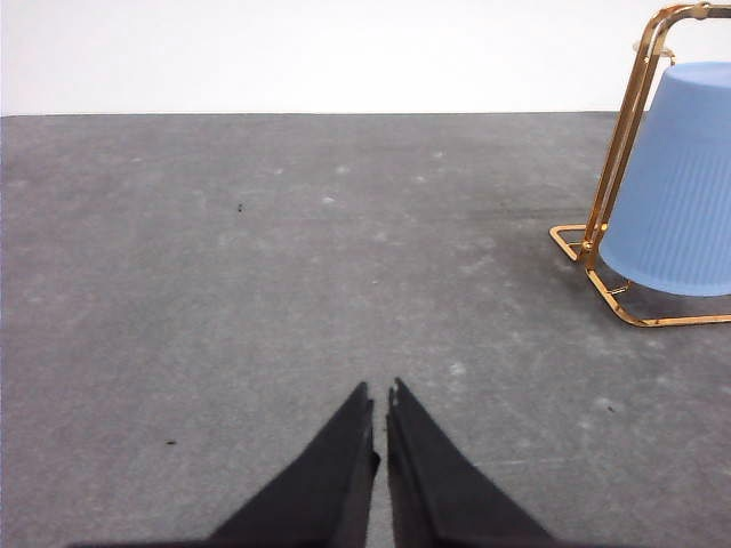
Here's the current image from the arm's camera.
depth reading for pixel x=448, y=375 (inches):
11.4
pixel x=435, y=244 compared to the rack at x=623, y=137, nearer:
rack at x=623, y=137
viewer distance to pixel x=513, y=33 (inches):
26.3
